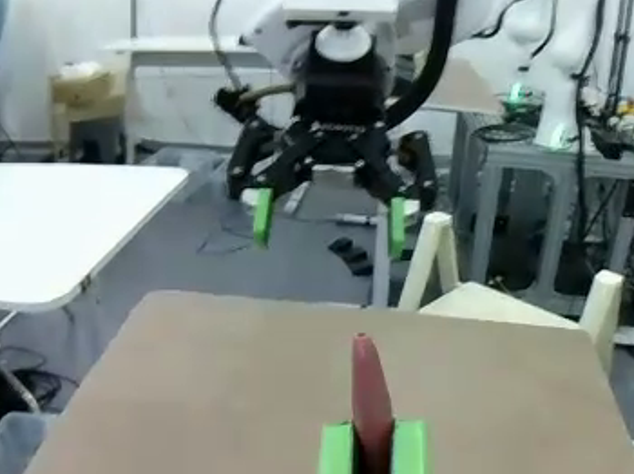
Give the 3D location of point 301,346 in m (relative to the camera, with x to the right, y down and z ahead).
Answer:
(-0.019, 0.130, 0.776)

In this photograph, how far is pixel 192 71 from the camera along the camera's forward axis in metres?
3.932

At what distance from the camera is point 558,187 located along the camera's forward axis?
2.301 metres

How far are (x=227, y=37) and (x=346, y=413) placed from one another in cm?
360.3

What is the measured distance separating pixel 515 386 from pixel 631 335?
2104mm

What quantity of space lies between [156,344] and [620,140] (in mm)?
2081

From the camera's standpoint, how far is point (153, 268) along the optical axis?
302.4cm

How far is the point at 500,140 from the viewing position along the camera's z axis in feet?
7.535

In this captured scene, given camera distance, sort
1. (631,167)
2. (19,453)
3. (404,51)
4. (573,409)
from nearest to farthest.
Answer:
(404,51) < (573,409) < (19,453) < (631,167)

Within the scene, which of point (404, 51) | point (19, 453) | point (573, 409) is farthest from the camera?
point (19, 453)

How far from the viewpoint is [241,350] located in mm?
762

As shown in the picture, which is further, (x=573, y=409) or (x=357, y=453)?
(x=573, y=409)

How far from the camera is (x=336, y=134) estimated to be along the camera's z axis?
49.1 cm

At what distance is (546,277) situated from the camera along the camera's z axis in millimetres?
2459

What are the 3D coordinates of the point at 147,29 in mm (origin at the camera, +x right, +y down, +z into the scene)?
(-1102, -1342, 4020)

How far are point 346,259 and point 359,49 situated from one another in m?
2.685

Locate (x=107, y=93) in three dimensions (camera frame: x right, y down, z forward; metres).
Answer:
(-1.269, -0.877, 3.787)

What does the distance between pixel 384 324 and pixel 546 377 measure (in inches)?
8.47

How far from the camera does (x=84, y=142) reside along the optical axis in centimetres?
392.1

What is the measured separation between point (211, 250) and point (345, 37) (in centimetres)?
281.7

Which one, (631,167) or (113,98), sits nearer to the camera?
(631,167)

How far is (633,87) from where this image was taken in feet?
8.247

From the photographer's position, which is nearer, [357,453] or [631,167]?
[357,453]
